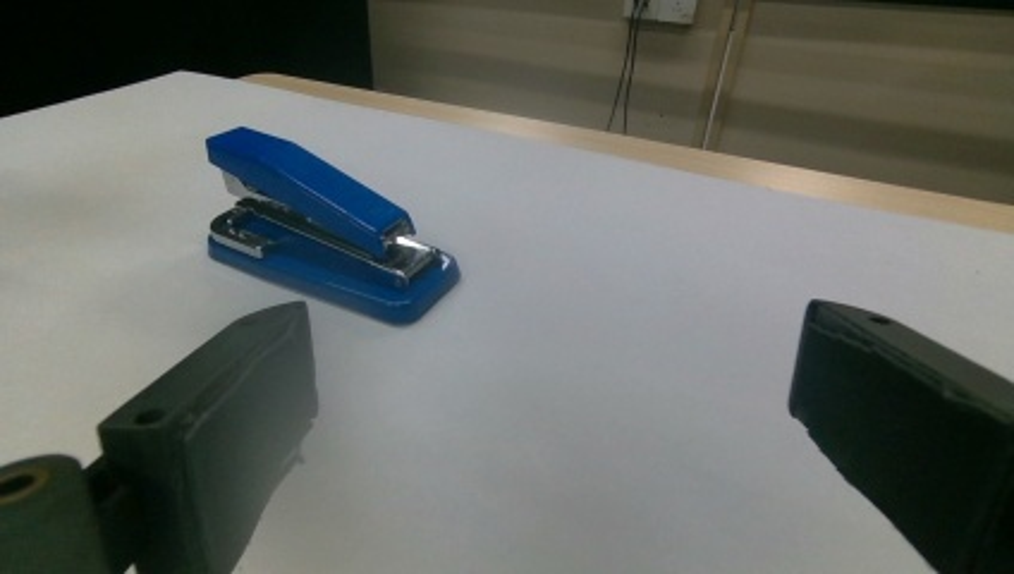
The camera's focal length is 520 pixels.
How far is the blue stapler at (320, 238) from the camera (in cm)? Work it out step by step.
Real span ~ 5.7 cm
Edges: (300, 290), (345, 176)
Span in pixels = sqrt((345 - 300)**2 + (290 - 176)**2) = 123 px
Distance = focal length * real span / span in pixels = 520 * 5.7 / 123 = 24.1 cm
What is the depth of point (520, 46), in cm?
143.6
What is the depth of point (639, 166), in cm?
36.5
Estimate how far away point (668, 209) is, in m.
0.32
